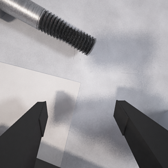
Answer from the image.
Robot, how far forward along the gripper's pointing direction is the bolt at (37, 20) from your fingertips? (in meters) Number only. 0.032
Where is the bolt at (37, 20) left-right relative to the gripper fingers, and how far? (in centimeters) left by 3.8
